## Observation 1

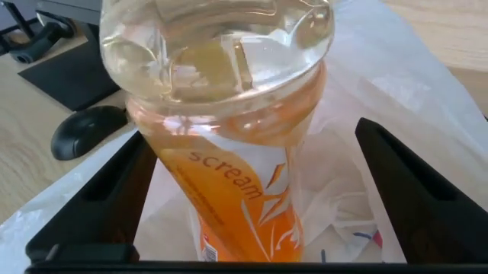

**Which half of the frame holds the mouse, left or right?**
left

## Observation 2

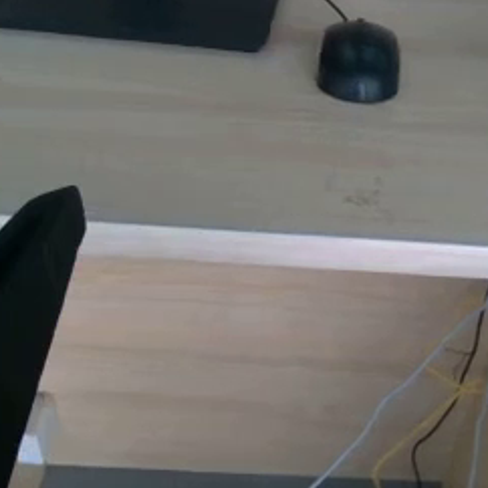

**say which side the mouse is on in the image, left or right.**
right

